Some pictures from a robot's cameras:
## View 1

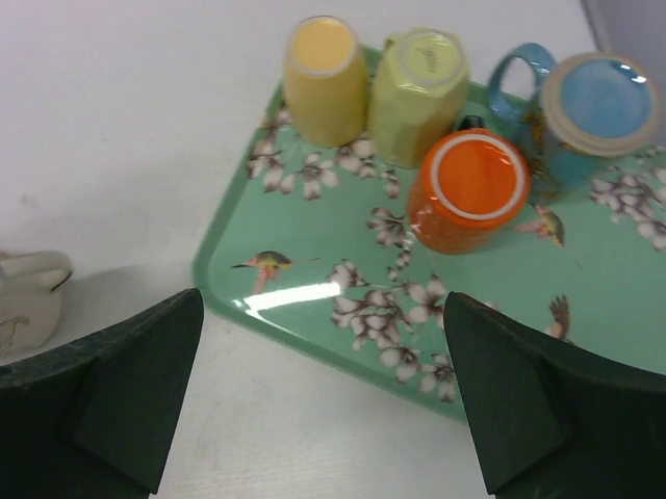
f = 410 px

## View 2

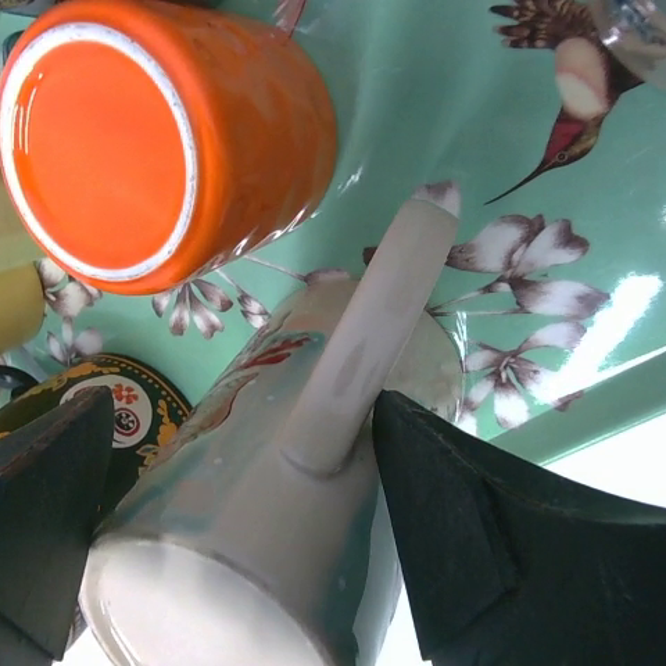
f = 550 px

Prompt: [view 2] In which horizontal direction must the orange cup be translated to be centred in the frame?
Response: right

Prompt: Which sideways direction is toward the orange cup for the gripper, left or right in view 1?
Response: right

